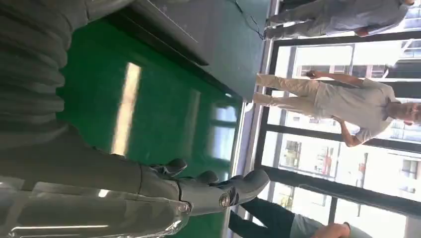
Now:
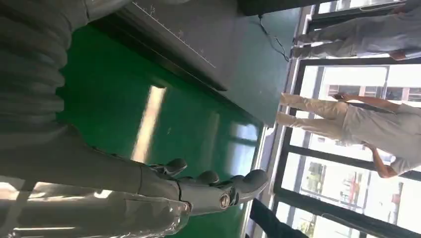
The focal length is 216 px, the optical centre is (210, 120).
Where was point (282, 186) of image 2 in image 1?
[262, 163]
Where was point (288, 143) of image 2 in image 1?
[265, 122]
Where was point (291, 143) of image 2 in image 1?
[268, 122]
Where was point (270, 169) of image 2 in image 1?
[250, 148]
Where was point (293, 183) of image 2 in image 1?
[272, 160]
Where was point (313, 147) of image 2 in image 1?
[289, 125]
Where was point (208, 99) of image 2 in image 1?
[191, 76]
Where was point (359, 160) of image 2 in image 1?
[329, 133]
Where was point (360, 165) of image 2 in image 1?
[330, 138]
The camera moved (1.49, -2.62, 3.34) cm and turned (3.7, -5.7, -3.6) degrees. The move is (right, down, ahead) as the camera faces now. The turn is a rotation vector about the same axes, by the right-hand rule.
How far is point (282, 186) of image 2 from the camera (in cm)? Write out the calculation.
Same point in image 1: (262, 163)
Lens distortion: small
With the camera's turn undone = (262, 163) rotated by (-3.7, 5.7, 3.6) degrees = (283, 183)
Shift in y = 183 - 186 = -3 px, too small to triangulate
Depth ≈ 291.0 cm
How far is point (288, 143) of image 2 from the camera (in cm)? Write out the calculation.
Same point in image 1: (265, 122)
Lens distortion: small
With the camera's turn undone = (265, 122) rotated by (-3.7, 5.7, 3.6) degrees = (288, 141)
Shift in y = 141 - 143 = -2 px, too small to triangulate
Depth ≈ 292.3 cm
